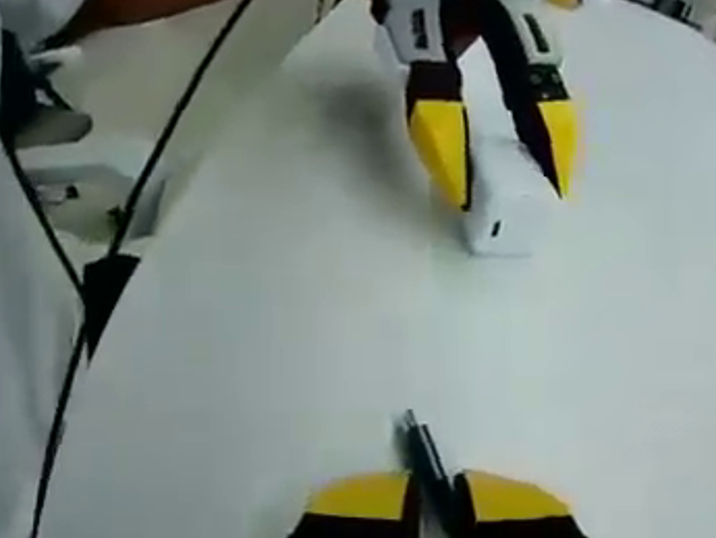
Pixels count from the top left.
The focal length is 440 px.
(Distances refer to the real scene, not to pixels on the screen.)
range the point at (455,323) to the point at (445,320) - 4 millimetres
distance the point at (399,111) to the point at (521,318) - 178 millimetres
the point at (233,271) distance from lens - 178 millimetres
